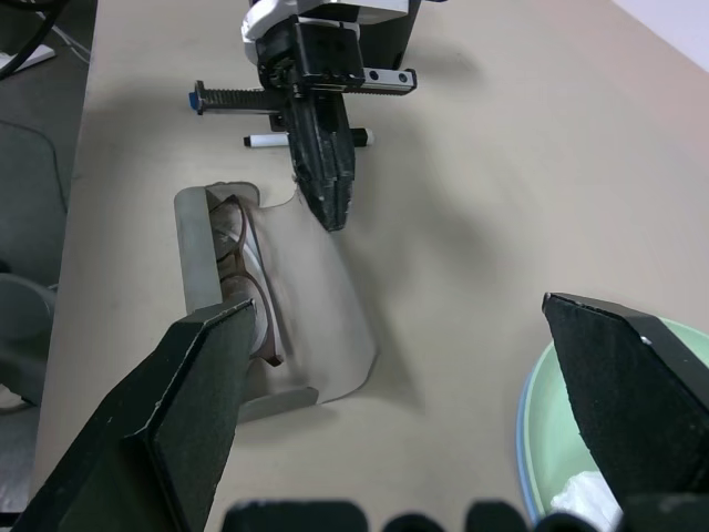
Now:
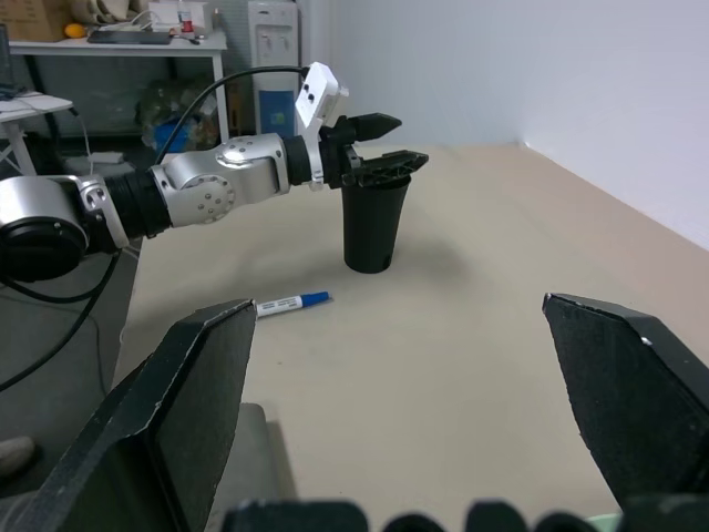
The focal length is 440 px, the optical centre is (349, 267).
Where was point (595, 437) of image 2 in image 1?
on the gripper
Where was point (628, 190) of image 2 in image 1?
[679, 16]
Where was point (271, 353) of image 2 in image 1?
[260, 149]
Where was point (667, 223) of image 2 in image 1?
out of view
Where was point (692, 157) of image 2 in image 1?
out of view
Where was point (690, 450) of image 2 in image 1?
on the gripper
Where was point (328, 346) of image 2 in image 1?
hidden
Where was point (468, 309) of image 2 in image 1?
[485, 127]
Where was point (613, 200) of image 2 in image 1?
[657, 29]
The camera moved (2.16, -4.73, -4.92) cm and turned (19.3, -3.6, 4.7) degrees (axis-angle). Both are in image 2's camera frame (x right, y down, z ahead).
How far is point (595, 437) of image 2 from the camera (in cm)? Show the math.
Same point in image 1: it moves with the camera, so can't triangulate
Depth ≈ 8.3 cm
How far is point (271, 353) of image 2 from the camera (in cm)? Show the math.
Same point in image 1: (260, 149)
Lens distortion: small
Corrected for the turn = (260, 149) rotated by (-19.3, 3.6, -4.7) degrees = (288, 307)
Disparity in y = 307 − 353 = -46 px
Pixels from centre = 307 − 267 = 40 px
Depth = (focal length × move down − pixels from centre × move ahead) ÷ disparity = (440 × (-4.73) − 40 × (-4.92)) ÷ (-46) = (-2081.2 − (-196.8)) ÷ (-46) = -1884.4 ÷ (-46) = 41.0 cm
